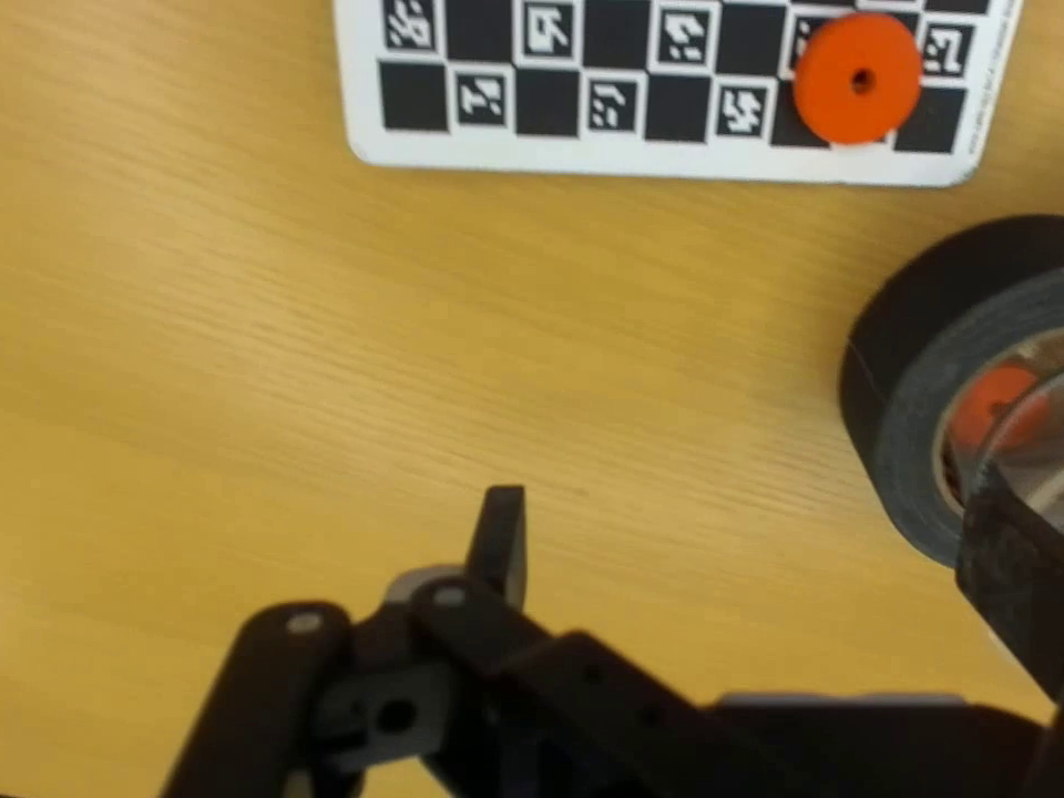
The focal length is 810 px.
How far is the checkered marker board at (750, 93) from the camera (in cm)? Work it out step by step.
Physical size ~ 19.9 cm
Edges: (344, 93), (998, 93)
Size in pixels = 998 - 344 = 654 px
Distance from the camera = focal length * physical size / size in pixels = 810 * 19.9 / 654 = 24.6 cm
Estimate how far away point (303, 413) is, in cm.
32.1
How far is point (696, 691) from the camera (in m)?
0.395
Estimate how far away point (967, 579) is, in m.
0.158
